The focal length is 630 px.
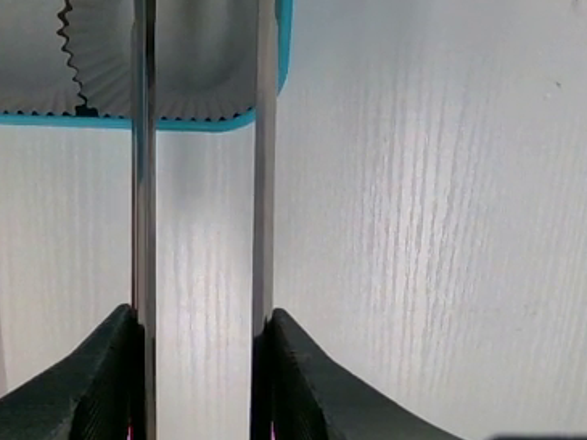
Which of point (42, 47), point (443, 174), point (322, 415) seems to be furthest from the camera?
point (443, 174)

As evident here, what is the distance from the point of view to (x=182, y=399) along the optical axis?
274 mm

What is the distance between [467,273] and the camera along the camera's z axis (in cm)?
26.7

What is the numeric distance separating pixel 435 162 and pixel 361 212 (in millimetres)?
34

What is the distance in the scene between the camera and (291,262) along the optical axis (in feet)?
0.86

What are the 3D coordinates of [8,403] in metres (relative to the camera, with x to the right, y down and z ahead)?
(-0.040, 0.026, 0.083)

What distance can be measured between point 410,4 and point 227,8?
0.07 m

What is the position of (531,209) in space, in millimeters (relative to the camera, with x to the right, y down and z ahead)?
(93, -4, 262)

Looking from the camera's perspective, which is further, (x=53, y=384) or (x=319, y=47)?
(x=319, y=47)

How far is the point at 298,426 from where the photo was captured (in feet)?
0.30

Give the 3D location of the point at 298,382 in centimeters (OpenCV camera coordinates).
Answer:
(0.1, 2.5, 9.8)

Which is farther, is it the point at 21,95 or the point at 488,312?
the point at 488,312

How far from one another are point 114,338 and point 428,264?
17.4 cm

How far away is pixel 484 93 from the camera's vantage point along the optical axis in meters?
0.25

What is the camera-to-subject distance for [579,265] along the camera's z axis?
0.882ft

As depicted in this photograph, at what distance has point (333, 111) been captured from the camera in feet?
0.81

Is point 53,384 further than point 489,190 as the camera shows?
No

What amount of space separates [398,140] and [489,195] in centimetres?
4.3

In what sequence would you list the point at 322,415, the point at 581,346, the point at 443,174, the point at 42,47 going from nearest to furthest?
the point at 322,415 < the point at 42,47 < the point at 443,174 < the point at 581,346

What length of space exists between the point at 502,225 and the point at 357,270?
0.06 m

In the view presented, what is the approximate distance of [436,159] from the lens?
255mm

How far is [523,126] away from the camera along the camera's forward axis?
0.25m

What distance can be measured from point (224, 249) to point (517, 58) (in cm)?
13.2
